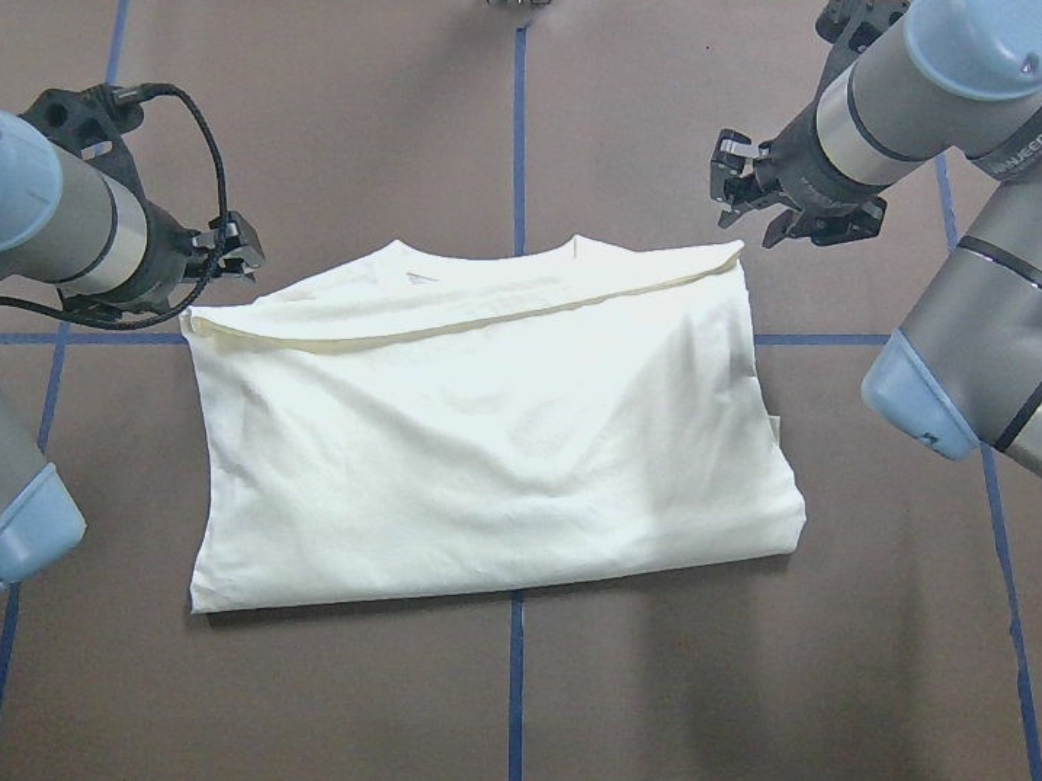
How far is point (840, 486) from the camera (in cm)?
85.4
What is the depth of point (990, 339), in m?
0.56
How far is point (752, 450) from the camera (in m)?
0.84
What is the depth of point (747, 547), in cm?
81.6
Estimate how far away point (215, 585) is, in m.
0.80
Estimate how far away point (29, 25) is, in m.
1.02
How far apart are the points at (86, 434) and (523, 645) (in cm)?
41.1
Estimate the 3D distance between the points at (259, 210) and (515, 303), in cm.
25.9
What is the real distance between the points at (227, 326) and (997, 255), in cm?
60.3
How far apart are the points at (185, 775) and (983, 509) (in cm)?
67.2
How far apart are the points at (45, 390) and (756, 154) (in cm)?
62.0
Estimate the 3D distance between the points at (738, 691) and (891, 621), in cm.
13.9
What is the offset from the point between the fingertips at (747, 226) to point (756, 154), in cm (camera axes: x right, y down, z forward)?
-1.6, -2.5, -11.0
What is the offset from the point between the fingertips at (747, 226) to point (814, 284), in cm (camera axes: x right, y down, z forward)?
8.2, 2.9, 10.3
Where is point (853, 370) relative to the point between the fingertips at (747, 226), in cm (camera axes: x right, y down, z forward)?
10.7, 11.0, 7.0
